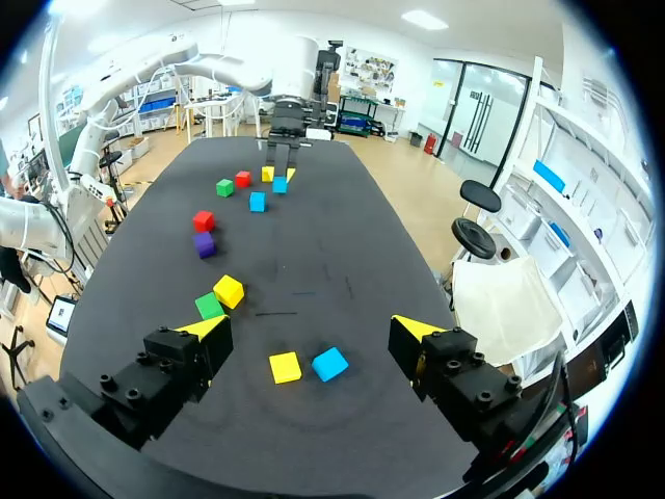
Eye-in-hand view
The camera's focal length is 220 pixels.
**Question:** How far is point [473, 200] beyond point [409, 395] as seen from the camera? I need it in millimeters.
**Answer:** approximately 833 millimeters

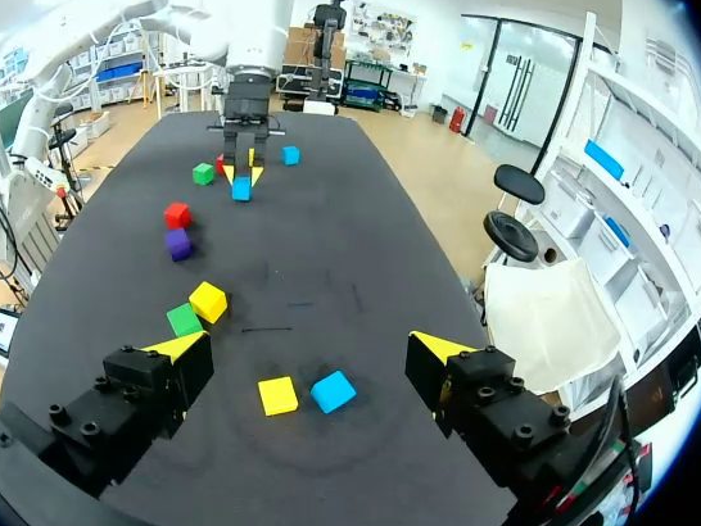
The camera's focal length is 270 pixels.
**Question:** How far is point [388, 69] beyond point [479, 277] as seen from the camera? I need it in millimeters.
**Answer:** approximately 1761 millimeters

